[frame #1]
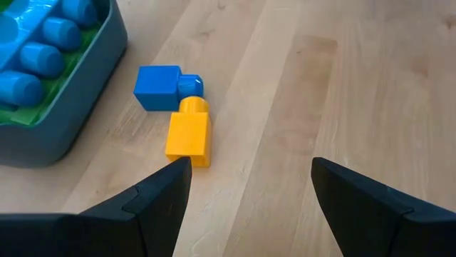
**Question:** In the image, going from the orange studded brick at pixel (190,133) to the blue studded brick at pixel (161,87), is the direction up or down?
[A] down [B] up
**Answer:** [B]

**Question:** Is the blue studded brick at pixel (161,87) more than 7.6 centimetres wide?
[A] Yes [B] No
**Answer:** [B]

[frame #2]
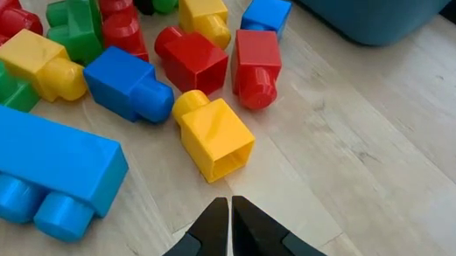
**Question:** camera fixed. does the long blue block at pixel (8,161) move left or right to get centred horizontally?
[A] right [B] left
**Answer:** [A]

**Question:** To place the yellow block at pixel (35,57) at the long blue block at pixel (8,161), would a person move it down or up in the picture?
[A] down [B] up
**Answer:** [A]

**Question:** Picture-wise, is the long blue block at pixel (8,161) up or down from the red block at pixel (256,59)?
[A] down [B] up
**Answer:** [A]

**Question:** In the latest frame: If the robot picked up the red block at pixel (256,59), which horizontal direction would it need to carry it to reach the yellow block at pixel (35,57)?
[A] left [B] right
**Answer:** [A]

